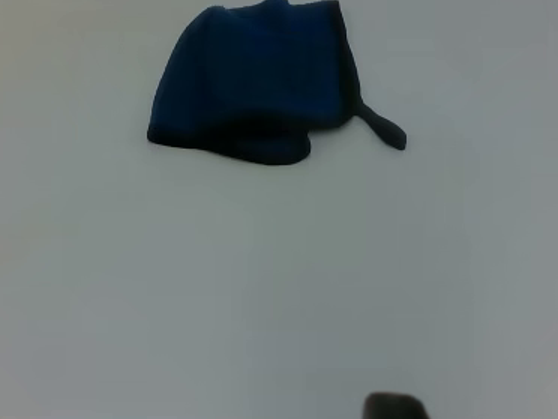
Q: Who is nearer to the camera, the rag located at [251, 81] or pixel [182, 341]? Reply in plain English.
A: Pixel [182, 341] is closest.
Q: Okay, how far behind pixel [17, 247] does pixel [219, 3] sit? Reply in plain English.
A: 11.1 cm.
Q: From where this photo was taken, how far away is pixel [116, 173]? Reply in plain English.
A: That's 56.6 cm.
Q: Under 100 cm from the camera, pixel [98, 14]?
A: yes
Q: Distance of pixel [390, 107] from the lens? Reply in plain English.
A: I'd say 60.3 cm.
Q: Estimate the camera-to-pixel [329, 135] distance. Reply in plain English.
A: The depth is 58.8 cm.
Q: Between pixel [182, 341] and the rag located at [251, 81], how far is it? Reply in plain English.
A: Roughly 18.3 cm in a straight line.
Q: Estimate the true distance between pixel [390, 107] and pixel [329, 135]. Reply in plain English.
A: Roughly 4.8 cm.
